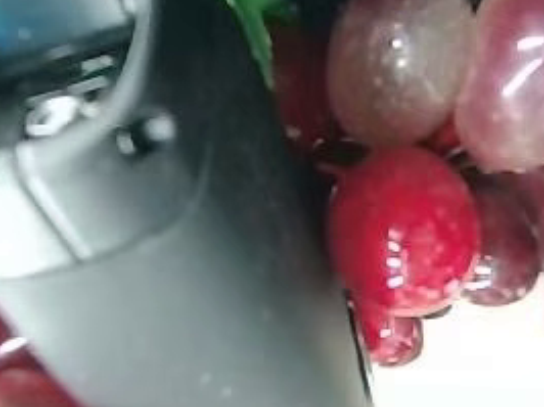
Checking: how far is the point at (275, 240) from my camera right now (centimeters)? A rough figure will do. I'd estimate 7 centimeters.
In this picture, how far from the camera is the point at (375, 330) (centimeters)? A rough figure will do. It's 9 centimeters away.
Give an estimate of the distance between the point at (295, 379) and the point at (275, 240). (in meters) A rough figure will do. roughly 0.02 meters
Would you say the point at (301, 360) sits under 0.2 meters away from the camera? Yes.
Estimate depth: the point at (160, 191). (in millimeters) The camera is 55 millimeters from the point at (160, 191).
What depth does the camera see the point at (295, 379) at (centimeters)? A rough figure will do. Maybe 7 centimeters.
